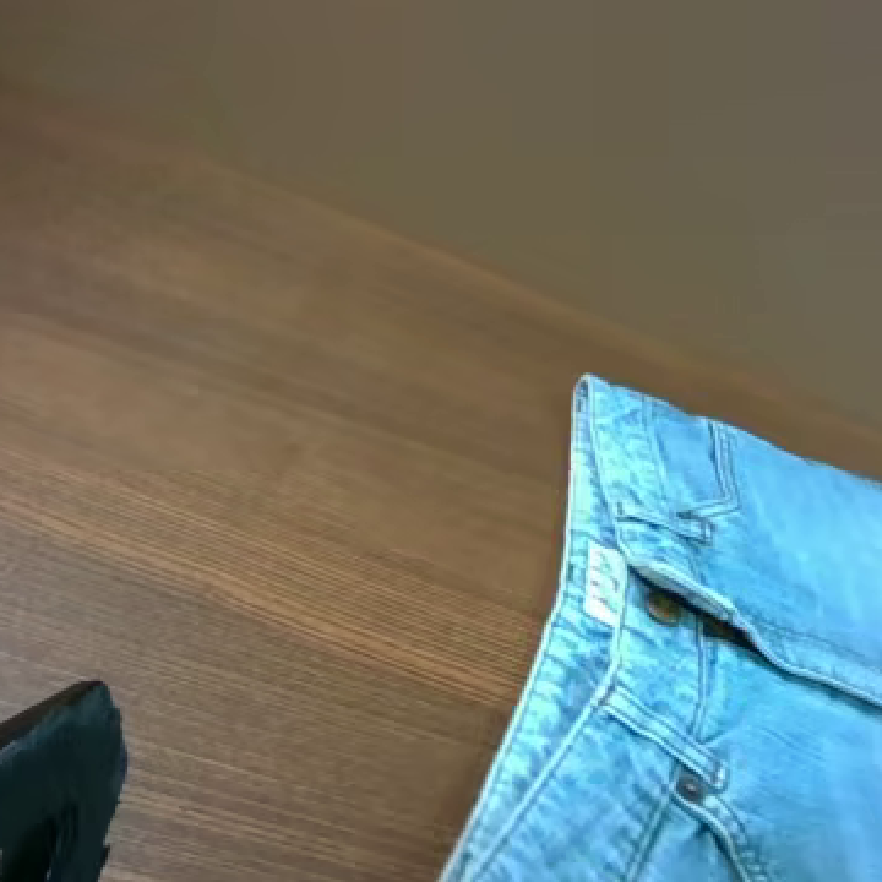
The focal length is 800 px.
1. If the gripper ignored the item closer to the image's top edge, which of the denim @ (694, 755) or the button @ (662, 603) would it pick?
The denim
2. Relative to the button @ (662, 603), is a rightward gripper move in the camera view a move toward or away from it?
Toward
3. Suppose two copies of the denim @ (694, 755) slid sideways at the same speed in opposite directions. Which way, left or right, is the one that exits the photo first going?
Right
